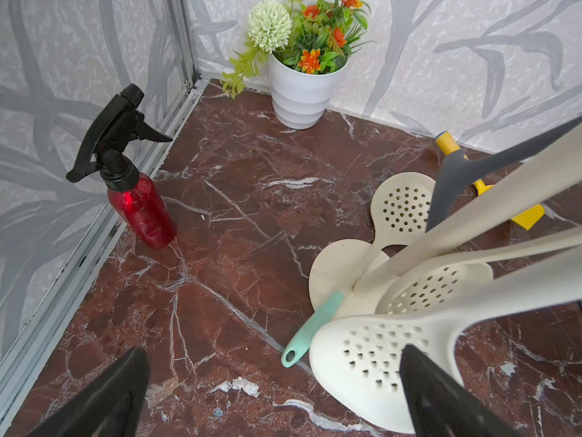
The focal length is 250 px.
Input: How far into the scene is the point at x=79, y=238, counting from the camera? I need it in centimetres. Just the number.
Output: 36.7
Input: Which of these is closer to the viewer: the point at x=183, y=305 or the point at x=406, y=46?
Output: point at x=183, y=305
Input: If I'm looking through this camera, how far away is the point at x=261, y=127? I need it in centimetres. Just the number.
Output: 46.4
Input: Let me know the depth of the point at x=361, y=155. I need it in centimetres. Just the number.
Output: 47.1
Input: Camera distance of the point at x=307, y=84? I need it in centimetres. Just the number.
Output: 37.8
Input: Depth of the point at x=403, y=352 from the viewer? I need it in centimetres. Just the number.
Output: 9.5
